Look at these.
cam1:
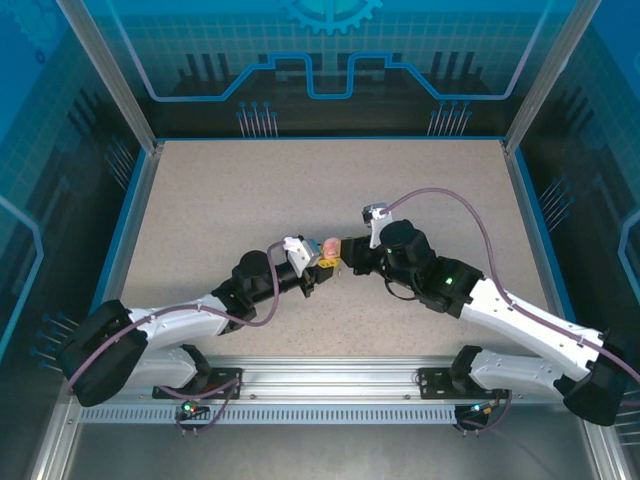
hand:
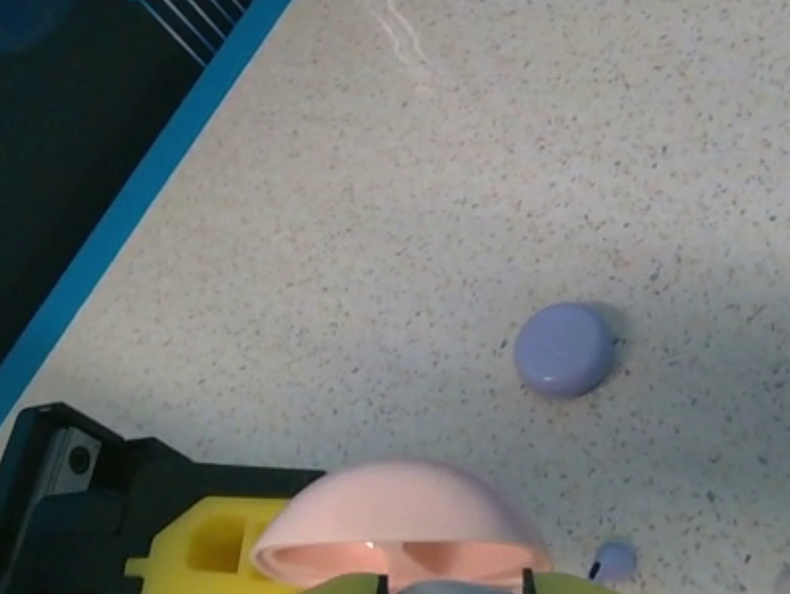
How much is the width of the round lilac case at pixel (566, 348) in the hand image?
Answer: approximately 0.049 m
